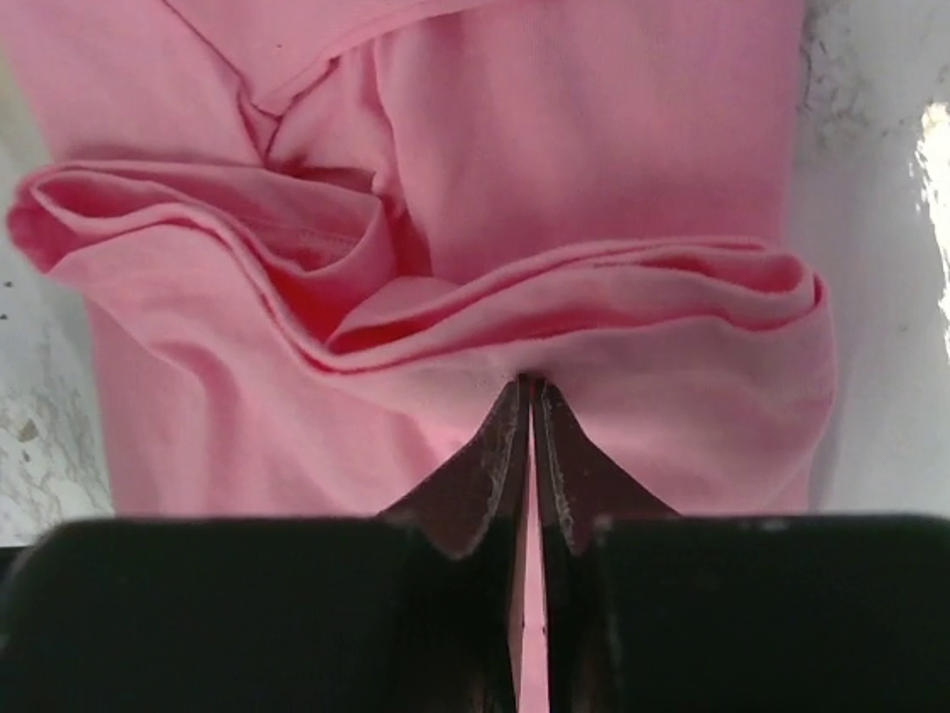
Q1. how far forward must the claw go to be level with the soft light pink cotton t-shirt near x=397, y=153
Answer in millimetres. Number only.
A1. 50

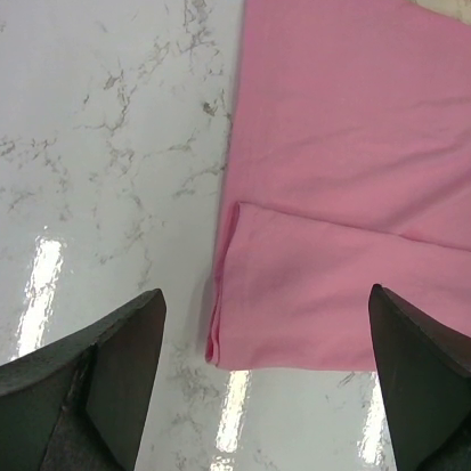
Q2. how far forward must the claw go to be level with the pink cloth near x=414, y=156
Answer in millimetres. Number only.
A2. 237

